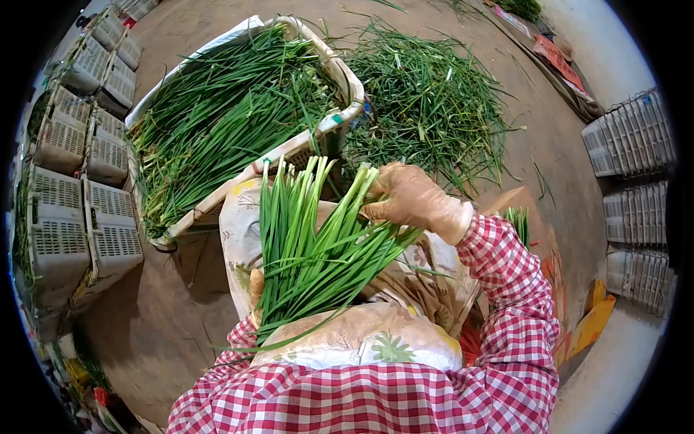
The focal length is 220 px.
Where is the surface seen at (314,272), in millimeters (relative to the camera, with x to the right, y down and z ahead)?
(-41, 72, 292)

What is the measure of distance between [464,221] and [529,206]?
0.551 m

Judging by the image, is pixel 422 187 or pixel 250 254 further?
pixel 250 254

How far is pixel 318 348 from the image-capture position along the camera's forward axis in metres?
0.209

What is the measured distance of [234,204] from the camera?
1.163 feet

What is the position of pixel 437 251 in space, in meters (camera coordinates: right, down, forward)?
(0.181, 0.064, 0.406)

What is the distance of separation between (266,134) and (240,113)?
0.106m

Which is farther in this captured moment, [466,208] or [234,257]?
[234,257]

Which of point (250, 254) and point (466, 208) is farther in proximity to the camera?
point (250, 254)

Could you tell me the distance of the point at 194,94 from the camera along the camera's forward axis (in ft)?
1.457

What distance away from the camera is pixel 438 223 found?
23.1 cm

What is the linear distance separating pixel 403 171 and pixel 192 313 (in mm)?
1024

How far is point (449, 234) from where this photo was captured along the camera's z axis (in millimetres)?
230

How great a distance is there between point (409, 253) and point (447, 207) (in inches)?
9.97

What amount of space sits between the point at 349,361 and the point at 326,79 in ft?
2.000

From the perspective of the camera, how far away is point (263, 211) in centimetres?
33.4

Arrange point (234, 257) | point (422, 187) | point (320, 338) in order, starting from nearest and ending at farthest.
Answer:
point (320, 338) < point (422, 187) < point (234, 257)

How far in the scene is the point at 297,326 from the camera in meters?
0.257

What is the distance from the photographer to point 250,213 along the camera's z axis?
13.91 inches

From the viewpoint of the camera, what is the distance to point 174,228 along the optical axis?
423mm

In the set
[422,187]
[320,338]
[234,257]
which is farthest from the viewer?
[234,257]

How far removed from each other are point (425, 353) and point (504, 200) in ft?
1.911

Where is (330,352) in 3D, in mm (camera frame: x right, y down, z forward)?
(-15, 139, 200)
